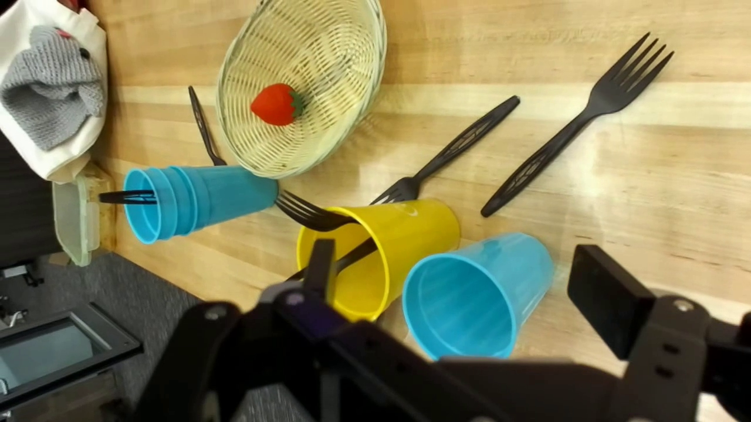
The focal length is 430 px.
**Suppose the picture is spun 180°: on which side of the black fork @ (578,122) does the yellow cup @ (419,234) land, right or left?**
right

**If the robot must leave behind whichever item appears nearer the bottom of the photo, which of the black fork @ (578,122) or the upright blue cup @ (519,269) does it take?**
the black fork

**Suppose the gripper picks items starting from the bottom of the frame and working up. Which of the upright blue cup @ (519,269) or the strawberry @ (274,105) does it pick first?**
the upright blue cup

**Making a two-panel strip of the black fork @ (578,122) and the yellow cup @ (419,234) arranged as they are in the photo, which panel goes on the left, the black fork @ (578,122) or the yellow cup @ (419,234)?**
the yellow cup

**If someone denied that the black fork @ (578,122) is farther from the camera than the strawberry @ (274,105), would they be wrong or right?**
right

